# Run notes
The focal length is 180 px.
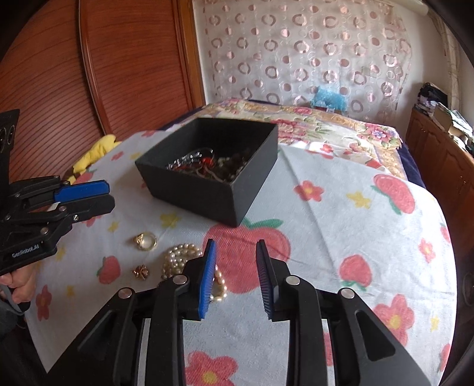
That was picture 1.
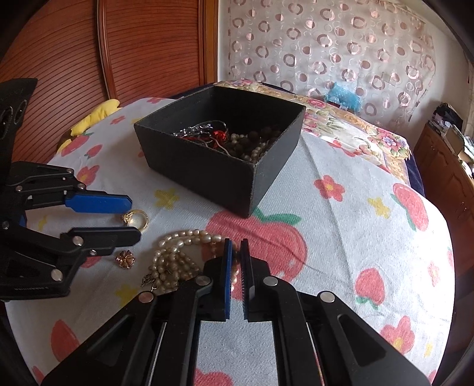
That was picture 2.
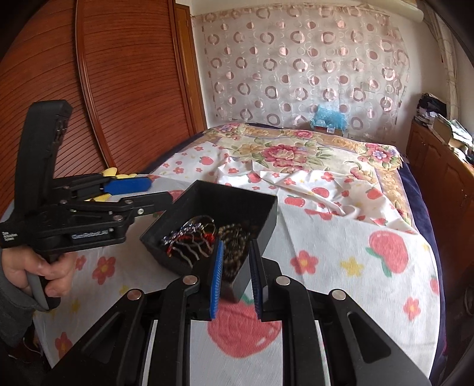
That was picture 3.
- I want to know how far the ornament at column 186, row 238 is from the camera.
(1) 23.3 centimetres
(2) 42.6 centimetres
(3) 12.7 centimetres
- 1
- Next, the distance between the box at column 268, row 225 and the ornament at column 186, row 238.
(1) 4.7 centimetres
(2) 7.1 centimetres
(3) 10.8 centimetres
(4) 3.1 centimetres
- 3
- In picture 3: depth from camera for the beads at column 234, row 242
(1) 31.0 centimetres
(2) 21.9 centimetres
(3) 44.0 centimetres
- 2
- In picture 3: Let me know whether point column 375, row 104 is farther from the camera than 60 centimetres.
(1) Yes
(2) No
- 1
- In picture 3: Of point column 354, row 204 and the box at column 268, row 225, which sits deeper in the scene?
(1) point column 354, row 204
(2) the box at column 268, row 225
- 1
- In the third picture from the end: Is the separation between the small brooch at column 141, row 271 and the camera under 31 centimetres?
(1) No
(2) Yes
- 2
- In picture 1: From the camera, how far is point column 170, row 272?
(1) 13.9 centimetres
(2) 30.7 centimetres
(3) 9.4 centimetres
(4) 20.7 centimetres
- 1
